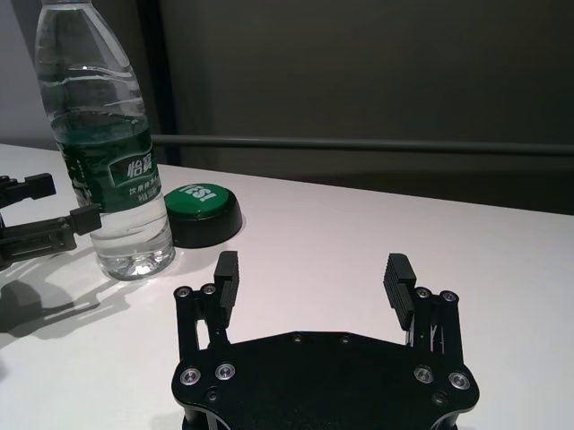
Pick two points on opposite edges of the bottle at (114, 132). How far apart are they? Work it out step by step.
True size ≈ 6.0 cm
Endpoints: (60, 148), (147, 123)
Size in the image = √((147 − 60)² + (148 − 123)²) = 91 px
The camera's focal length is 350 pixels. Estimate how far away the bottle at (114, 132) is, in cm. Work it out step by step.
Depth = focal length × true size / size in the image = 350 × 6.0 / 91 = 23.1 cm
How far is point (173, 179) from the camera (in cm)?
48.5
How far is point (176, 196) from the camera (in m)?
0.354
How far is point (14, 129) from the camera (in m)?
0.607
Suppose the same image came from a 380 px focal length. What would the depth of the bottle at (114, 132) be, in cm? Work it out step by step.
Depth = focal length × true size / size in the image = 380 × 6.0 / 91 = 25.1 cm
